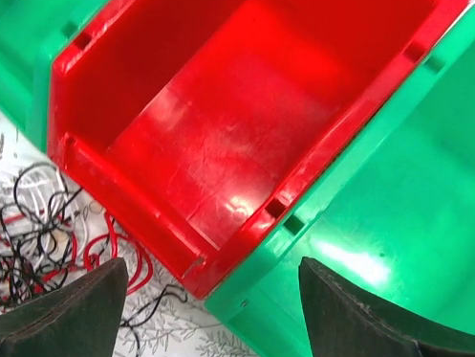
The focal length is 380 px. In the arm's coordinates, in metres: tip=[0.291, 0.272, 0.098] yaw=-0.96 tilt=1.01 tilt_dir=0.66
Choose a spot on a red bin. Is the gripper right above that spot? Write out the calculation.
Red bin: at (205, 100)
Going straight down, the gripper lands at: (214, 268)
Offset right in the image ≈ -0.011 m
Offset up in the image ≈ 0.105 m
Image right, in the arm's axes = (cos(yaw), sin(yaw)) = (cos(-0.96), sin(-0.96)) = (0.574, -0.819)
Image up, in the arm's axes = (-sin(yaw), cos(yaw)) = (0.819, 0.574)
Move = offset right × image right + offset up × image up = -0.011 × (0.574, -0.819) + 0.105 × (0.819, 0.574) = (0.080, 0.069) m
New position = tip + move = (0.291, 0.272) + (0.080, 0.069) = (0.371, 0.341) m
Distance to move = √(0.080² + 0.069²) = 0.106 m
Lined up (within 0.02 m)? 0.106 ≥ 0.02, so no
